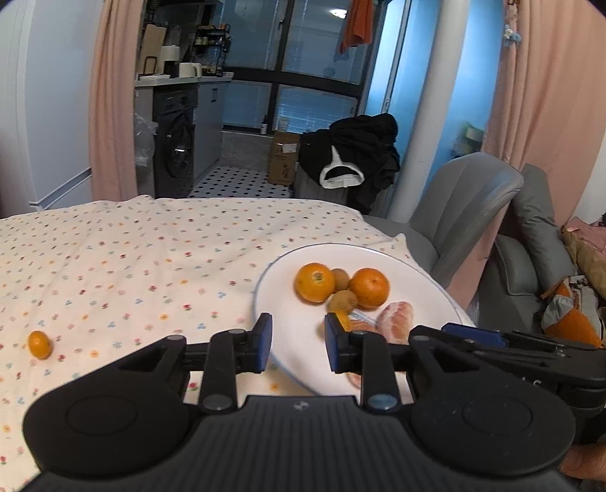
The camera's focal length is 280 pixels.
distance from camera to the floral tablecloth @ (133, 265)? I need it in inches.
11.1 in
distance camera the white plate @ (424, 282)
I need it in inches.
12.0 in
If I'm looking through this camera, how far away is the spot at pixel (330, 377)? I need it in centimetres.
21.9 cm
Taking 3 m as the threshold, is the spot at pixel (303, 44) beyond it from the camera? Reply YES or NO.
NO
